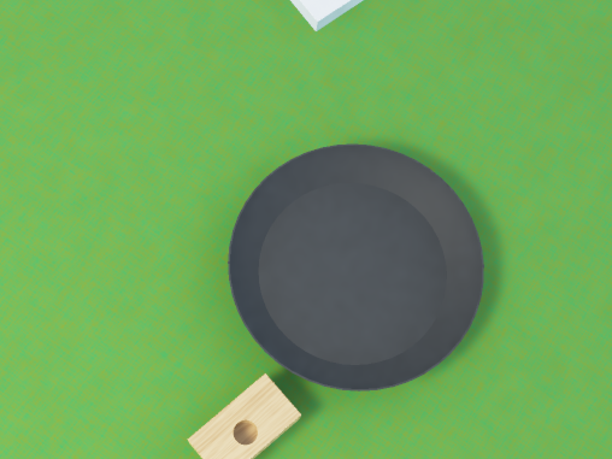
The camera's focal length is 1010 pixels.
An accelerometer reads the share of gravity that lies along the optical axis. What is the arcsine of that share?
Roughly 72°
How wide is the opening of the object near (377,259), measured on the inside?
Roughly 0.20m
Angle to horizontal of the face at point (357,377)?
Roughly 45°
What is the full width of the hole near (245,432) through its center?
Roughly 0.02m
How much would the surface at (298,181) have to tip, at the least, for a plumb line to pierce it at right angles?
Roughly 44°
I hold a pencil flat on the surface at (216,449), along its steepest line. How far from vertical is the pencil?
Roughly 90°
